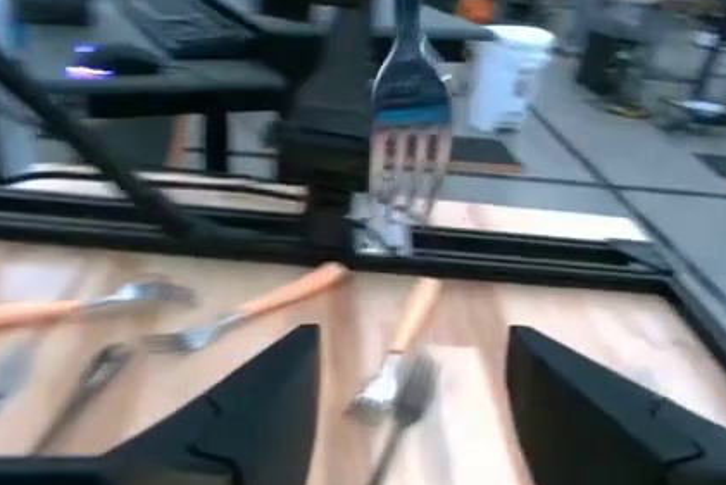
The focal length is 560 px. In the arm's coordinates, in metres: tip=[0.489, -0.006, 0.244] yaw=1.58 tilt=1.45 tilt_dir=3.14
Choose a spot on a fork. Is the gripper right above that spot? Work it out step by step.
Fork: at (418, 390)
Going straight down, the gripper lands: below the image
Error right in the image ≈ 0.058 m
Error up in the image ≈ 0.250 m
Image right, in the arm's axes = (cos(yaw), sin(yaw)) = (cos(1.58), sin(1.58)) = (-0.009, 1.000)
Image up, in the arm's axes = (-sin(yaw), cos(yaw)) = (-1.000, -0.009)
Move = error right * image right + error up * image up = 0.058 * (-0.009, 1.000) + 0.250 * (-1.000, -0.009) = (-0.251, 0.056) m
Target = tip + move = (0.489, -0.006) + (-0.251, 0.056) = (0.238, 0.050) m
Distance to move = sqrt((-0.251)^2 + 0.056^2) = 0.257 m
Lined up (within 0.02 m)? 0.257 >= 0.02, so no
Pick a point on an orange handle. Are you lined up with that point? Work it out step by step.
Orange handle: at (299, 289)
Going straight down, the gripper lands: below the image
Error right in the image ≈ -0.047 m
Error up in the image ≈ 0.357 m
Image right, in the arm's axes = (cos(yaw), sin(yaw)) = (cos(1.58), sin(1.58)) = (-0.009, 1.000)
Image up, in the arm's axes = (-sin(yaw), cos(yaw)) = (-1.000, -0.009)
Move = error right * image right + error up * image up = -0.047 * (-0.009, 1.000) + 0.357 * (-1.000, -0.009) = (-0.357, -0.050) m
Target = tip + move = (0.489, -0.006) + (-0.357, -0.050) = (0.132, -0.056) m
Distance to move = sqrt((-0.357)^2 + (-0.050)^2) = 0.360 m
Lined up (within 0.02 m)? 0.360 >= 0.02, so no
